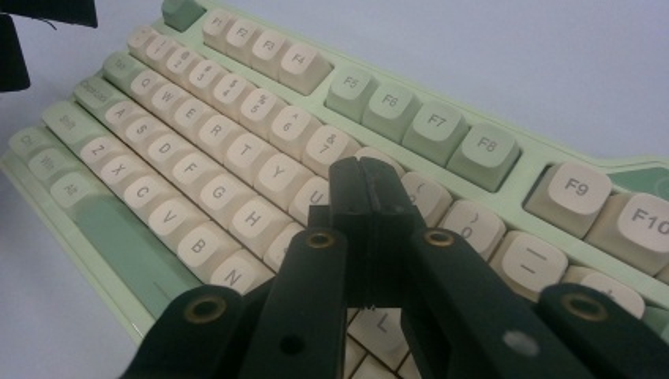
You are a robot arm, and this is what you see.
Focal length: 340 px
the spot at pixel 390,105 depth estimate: 0.126 metres
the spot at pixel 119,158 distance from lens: 0.147 metres
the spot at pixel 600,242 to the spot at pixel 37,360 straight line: 0.210 metres
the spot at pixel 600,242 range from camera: 0.098 metres
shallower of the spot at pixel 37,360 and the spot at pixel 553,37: the spot at pixel 37,360
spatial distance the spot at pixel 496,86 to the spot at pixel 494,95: 0.006 metres
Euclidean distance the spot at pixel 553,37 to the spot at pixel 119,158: 0.223 metres
